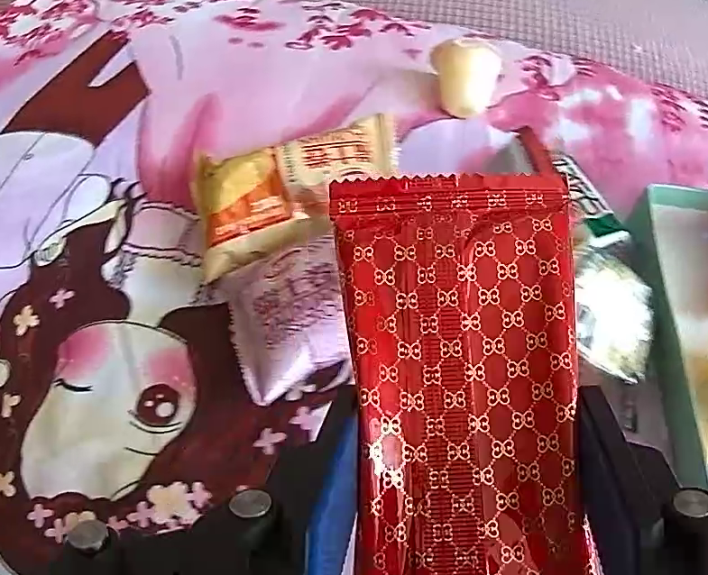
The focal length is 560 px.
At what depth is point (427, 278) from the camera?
0.397 feet

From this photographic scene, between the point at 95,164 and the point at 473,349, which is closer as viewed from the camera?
the point at 473,349

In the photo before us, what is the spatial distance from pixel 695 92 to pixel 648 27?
0.255 ft

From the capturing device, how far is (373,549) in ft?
0.34

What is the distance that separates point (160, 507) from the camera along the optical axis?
192 millimetres

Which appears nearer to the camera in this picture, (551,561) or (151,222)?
(551,561)

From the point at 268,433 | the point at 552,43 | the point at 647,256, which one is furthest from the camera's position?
the point at 552,43

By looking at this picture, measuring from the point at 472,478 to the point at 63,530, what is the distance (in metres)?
0.17

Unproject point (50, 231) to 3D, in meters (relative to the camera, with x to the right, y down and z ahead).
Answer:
(-0.154, -0.025, 0.248)

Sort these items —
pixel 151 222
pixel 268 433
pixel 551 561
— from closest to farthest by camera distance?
pixel 551 561
pixel 268 433
pixel 151 222

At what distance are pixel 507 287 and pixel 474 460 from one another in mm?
38

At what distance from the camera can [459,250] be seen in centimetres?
12.1

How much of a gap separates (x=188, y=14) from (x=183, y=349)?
0.26 meters

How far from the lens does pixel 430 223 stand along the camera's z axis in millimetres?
125

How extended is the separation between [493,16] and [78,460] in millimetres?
406

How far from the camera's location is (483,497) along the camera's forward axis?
10.5cm

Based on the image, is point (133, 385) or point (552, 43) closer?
point (133, 385)

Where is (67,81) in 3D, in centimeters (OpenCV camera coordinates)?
(-19.1, -12.6, 30.6)

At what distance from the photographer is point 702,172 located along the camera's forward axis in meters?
0.29

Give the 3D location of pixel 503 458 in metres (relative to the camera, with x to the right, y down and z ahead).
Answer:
(0.030, 0.035, 0.107)

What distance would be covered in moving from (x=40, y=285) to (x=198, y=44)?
19.2cm

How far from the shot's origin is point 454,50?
29.5 cm

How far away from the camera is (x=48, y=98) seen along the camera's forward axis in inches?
11.65
